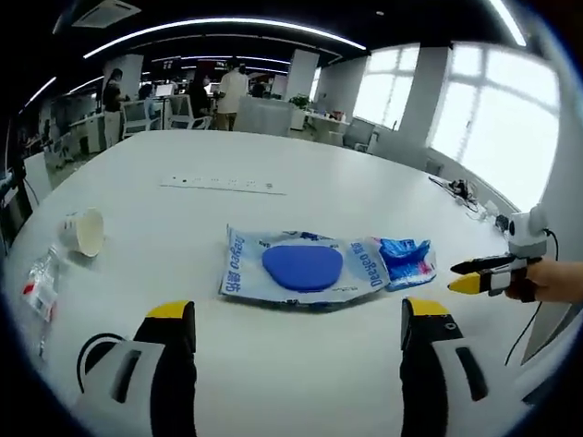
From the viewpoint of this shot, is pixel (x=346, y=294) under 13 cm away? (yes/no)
No
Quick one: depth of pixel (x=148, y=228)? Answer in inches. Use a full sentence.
The estimated depth of pixel (x=148, y=228) from the camera is 9.9 in.
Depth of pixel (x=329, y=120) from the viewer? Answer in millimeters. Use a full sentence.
From the lens, pixel (x=329, y=120) is about 2975 mm away.
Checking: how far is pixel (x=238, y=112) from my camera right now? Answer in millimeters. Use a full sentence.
Pixel (x=238, y=112) lies at roughly 1345 mm from the camera.
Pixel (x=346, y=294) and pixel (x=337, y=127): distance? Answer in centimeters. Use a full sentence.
Between pixel (x=346, y=294) and pixel (x=337, y=127), the distance is 344.5 cm.
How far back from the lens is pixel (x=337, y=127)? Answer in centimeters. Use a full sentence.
Pixel (x=337, y=127) has a depth from the camera of 311.5 cm.
